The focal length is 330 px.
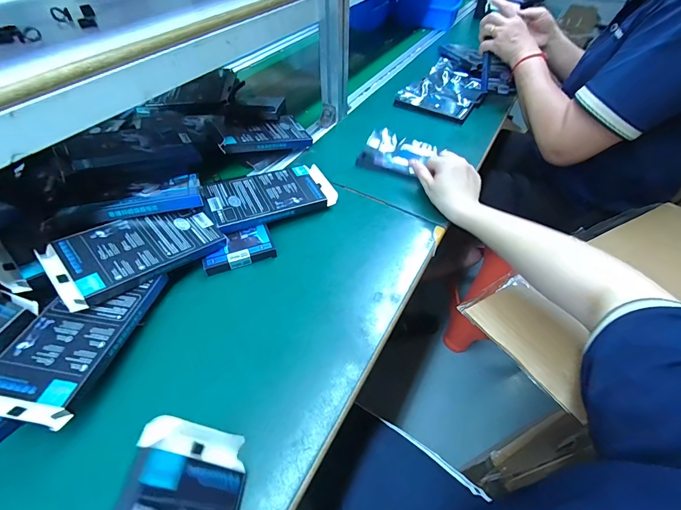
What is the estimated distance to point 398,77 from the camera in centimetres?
85.6

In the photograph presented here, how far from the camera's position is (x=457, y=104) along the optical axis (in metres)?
0.75

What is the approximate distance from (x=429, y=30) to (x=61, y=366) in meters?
1.29

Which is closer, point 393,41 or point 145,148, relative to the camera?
point 145,148

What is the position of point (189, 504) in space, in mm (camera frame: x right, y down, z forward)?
(-113, 188, 248)

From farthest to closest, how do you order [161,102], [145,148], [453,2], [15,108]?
1. [453,2]
2. [161,102]
3. [145,148]
4. [15,108]

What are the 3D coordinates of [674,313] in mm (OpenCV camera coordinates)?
(267, 47, 264)

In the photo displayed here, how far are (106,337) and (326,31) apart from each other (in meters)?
0.58

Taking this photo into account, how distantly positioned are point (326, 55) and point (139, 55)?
35.9cm

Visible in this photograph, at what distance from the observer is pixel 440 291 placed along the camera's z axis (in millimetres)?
1142

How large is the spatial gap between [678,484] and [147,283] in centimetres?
46.4

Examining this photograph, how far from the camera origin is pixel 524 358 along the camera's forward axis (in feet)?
1.33

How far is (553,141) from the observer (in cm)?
61.9

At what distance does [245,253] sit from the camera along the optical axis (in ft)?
1.46

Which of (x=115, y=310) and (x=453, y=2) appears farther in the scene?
(x=453, y=2)

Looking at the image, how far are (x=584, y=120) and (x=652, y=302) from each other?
411 mm

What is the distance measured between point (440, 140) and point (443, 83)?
0.808ft

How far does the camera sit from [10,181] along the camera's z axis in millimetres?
509

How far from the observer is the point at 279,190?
0.51 metres

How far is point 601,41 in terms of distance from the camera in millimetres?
656

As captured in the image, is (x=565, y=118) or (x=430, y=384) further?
(x=430, y=384)

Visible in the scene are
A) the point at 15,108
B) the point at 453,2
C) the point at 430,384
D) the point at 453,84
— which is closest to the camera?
the point at 15,108

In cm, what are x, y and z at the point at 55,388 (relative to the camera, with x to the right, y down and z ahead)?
(-25.9, 12.1, 30.0)
